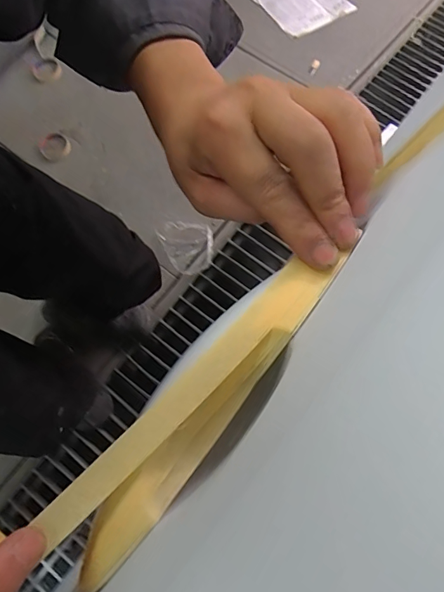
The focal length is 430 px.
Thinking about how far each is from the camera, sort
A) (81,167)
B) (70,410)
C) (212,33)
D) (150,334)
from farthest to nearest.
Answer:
(81,167) > (150,334) > (70,410) > (212,33)

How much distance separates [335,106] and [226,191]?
0.068 meters

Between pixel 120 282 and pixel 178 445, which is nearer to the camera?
pixel 178 445

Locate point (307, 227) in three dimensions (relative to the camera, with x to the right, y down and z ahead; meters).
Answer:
(0.041, -0.033, 0.204)

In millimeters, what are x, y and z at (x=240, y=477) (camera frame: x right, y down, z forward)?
(22, 221, 516)

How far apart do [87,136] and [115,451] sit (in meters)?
1.277

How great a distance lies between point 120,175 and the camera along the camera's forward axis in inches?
49.68

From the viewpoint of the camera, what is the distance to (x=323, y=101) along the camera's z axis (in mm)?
206

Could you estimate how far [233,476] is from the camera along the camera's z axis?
51.2cm

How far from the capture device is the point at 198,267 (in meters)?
1.147

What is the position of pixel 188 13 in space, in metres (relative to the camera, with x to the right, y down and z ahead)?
(-0.024, -0.197, 0.297)

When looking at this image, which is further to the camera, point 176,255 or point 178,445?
point 176,255

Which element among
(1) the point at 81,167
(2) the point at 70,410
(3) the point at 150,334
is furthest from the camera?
(1) the point at 81,167

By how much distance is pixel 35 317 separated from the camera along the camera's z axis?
1139 mm

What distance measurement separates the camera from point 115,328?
1.053 metres

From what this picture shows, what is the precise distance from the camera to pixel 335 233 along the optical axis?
0.679 ft

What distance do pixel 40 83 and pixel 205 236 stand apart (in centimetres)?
74.5

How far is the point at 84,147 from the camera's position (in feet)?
4.197

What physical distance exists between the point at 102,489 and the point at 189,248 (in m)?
0.992

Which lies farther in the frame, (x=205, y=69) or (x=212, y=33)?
(x=212, y=33)

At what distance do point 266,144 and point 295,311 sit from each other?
3.25 inches

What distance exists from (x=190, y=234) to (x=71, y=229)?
1.918 feet

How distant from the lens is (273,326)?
0.201m
